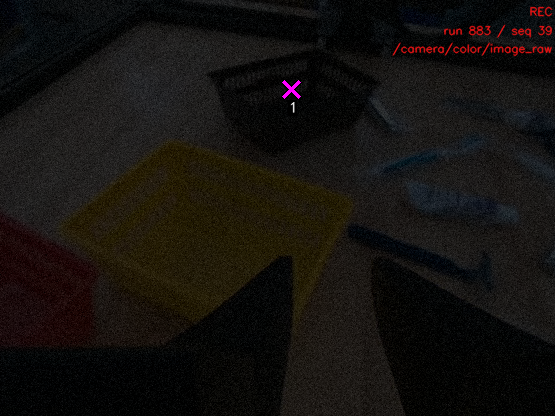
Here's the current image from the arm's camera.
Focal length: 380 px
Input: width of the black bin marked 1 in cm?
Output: 16.7 centimeters
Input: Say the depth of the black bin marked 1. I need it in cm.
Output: 46.3 centimeters
